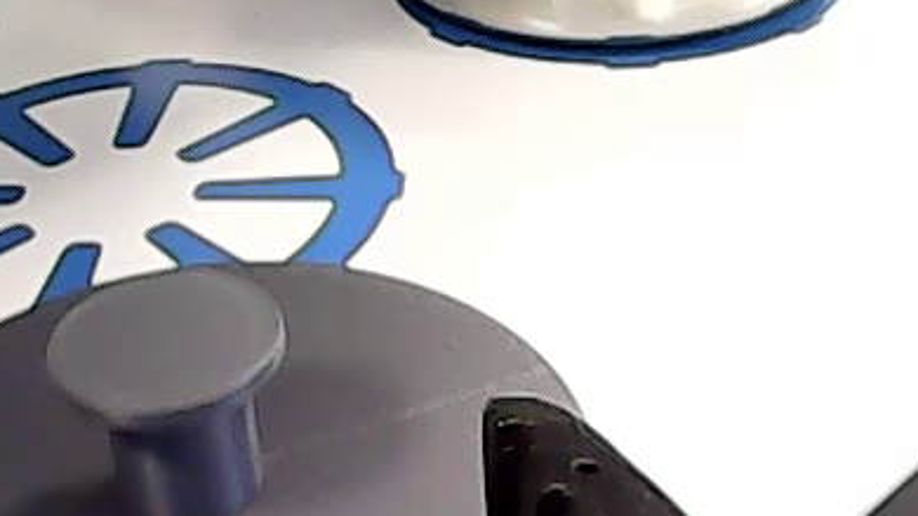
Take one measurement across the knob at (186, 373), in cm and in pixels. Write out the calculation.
Real size ~ 2.9 cm
Endpoints: (125, 283), (260, 482)
Size in pixels = sqrt((260 - 125)**2 + (482 - 283)**2) = 240 px
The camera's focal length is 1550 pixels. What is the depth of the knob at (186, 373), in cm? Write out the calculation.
Depth = focal length * real size / size in pixels = 1550 * 2.9 / 240 = 18.7 cm
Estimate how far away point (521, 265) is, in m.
0.232
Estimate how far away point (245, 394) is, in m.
0.172
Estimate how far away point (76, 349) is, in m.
0.179
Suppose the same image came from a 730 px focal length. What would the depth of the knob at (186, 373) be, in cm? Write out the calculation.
Depth = focal length * real size / size in pixels = 730 * 2.9 / 240 = 8.8 cm
